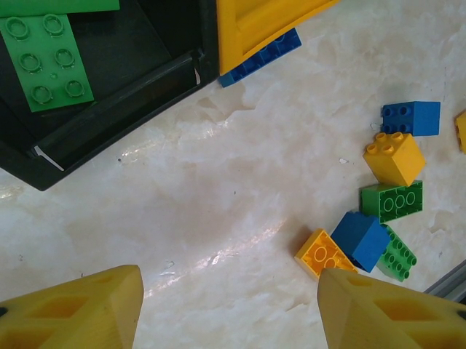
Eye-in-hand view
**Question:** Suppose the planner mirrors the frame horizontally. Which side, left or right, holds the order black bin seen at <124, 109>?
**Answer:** right

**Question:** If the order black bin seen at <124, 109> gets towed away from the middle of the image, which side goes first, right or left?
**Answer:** left

